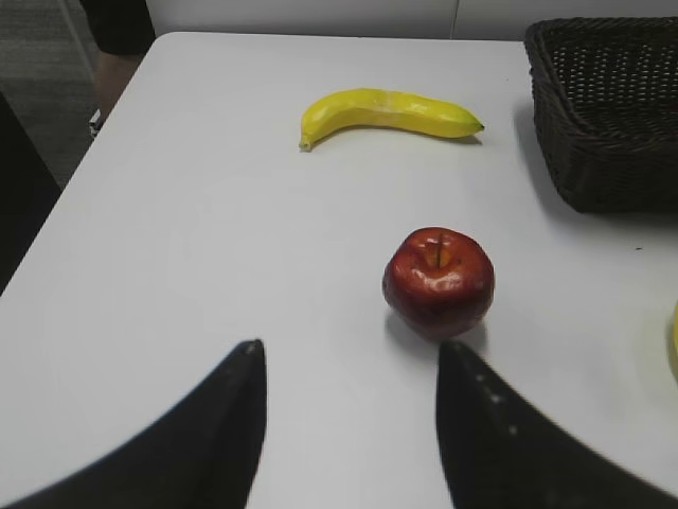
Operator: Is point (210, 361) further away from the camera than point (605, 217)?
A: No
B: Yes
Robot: A: No
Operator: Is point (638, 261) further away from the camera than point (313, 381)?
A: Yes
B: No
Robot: A: Yes
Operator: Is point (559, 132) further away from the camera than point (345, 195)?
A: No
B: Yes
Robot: A: No
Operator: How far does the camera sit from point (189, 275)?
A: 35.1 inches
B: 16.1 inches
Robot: B: 16.1 inches
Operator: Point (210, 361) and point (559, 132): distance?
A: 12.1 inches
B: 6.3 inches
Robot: A: 12.1 inches
